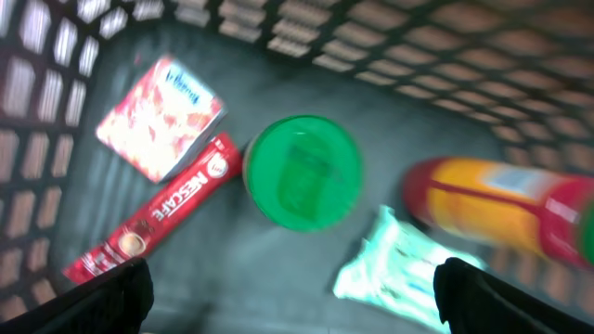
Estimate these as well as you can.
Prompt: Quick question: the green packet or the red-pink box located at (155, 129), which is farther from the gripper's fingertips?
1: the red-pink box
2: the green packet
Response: 2

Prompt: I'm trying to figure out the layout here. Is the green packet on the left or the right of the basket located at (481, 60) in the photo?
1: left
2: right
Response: 1

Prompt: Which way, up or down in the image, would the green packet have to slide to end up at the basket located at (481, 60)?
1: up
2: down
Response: 1

